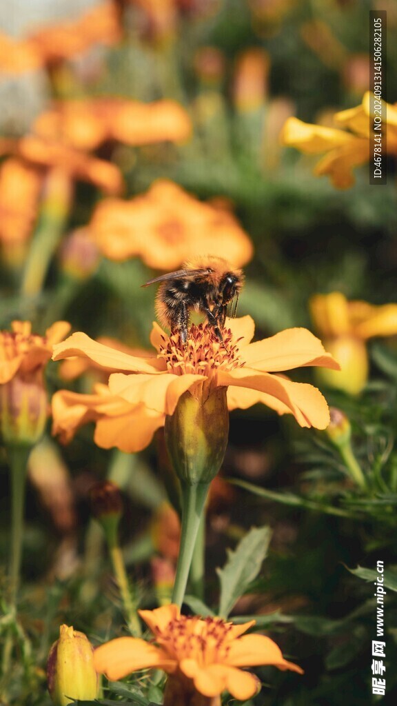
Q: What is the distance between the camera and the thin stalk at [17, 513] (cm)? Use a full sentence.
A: The z-distance from the camera to the thin stalk at [17, 513] is 22.0 centimeters.
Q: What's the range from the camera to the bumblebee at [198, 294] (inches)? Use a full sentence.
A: The depth of the bumblebee at [198, 294] is 8.0 inches.
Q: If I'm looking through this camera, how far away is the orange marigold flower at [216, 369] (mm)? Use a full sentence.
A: Relative to the camera, the orange marigold flower at [216, 369] sits at a depth of 185 millimeters.
